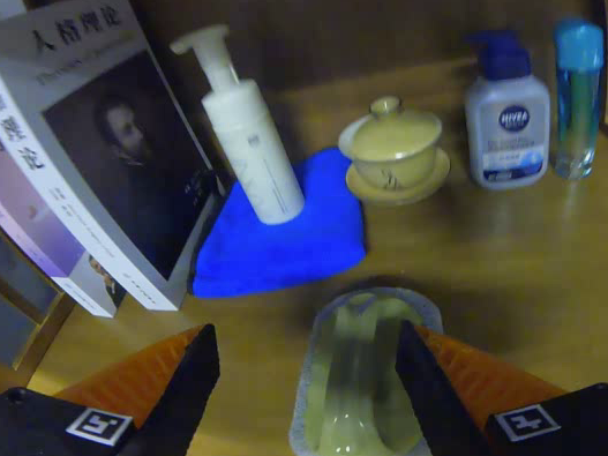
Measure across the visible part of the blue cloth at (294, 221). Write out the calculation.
Physical size ≈ 12.4 cm
Endpoints: (202, 245), (359, 205)
Apparent size = sqrt((359 - 202)^2 + (245 - 205)^2) = 162 px
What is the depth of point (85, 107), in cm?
21.3
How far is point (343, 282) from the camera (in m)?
0.251
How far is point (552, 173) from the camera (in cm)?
27.3
